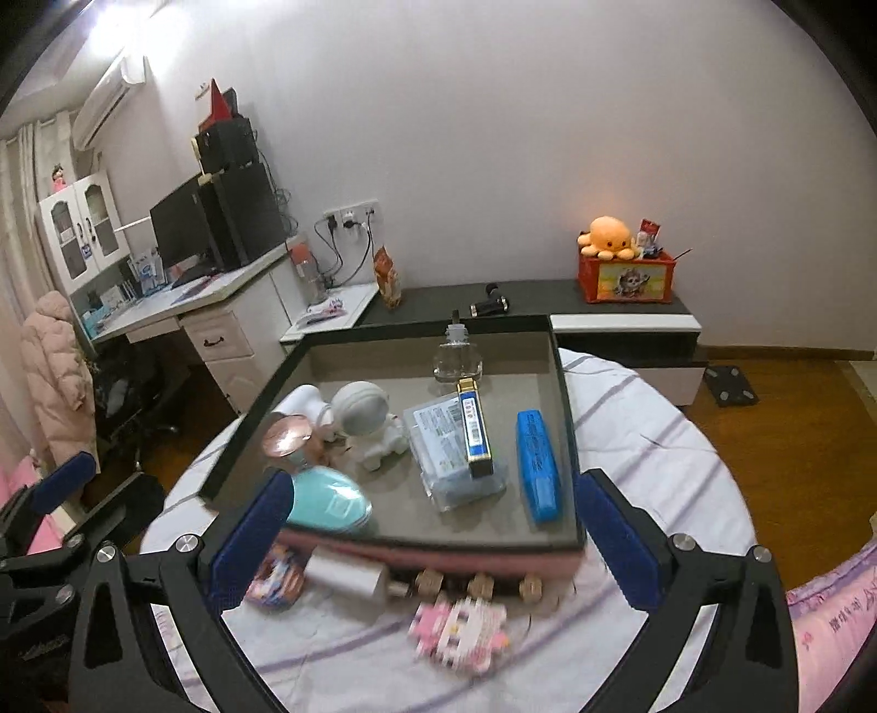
(1) What's the grasp width for the long blue plastic case located at <539, 467> in centimeters? Answer in JSON.
Solution: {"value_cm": 3}
(2) For this image, determine the depth of the long blue plastic case located at <539, 467>. Use centimeters. Answer in JSON.
Solution: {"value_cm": 23}
(3) Along the viewing direction, how far away is the pink blocky toy located at <461, 631> in centimeters? Answer in JSON.
Solution: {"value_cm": 15}
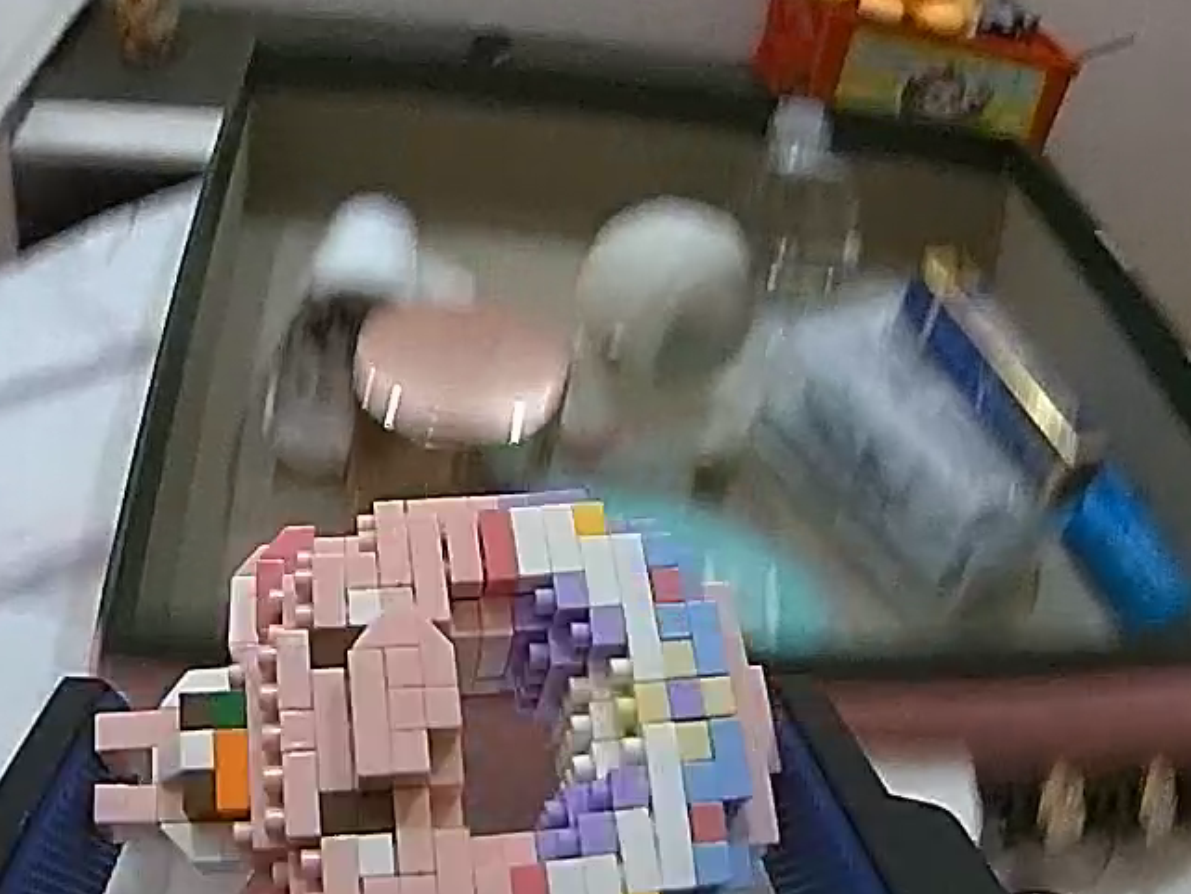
(4) What's the grasp width for the pink round case located at <458, 376> in centimeters? Answer in JSON.
Solution: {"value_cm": 4}
(5) For this image, determine the depth of the pink round case located at <458, 376>. Use centimeters. Answer in JSON.
Solution: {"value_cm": 24}
